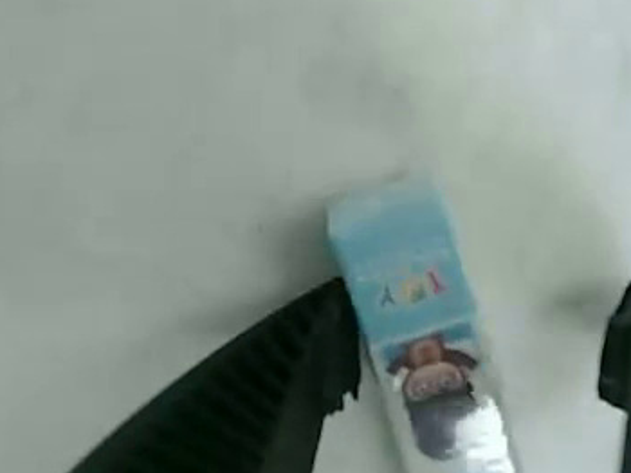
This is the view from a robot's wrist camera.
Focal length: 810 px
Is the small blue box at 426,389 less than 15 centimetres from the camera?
Yes

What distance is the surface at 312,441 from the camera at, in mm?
The depth is 117 millimetres.

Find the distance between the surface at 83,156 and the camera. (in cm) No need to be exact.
13 centimetres, roughly.

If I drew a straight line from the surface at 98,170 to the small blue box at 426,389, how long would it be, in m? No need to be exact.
About 0.06 metres, straight-line.

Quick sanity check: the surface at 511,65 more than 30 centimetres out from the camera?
No

